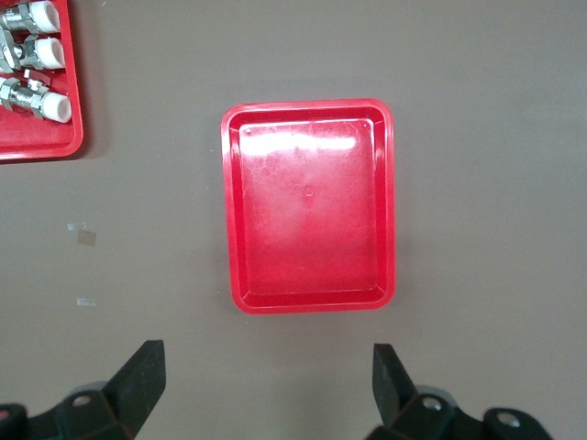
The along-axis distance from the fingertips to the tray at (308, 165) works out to 423 millimetres.
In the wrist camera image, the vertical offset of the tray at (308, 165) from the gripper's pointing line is 102 millimetres up.
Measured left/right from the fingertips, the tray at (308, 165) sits 35 millimetres right.
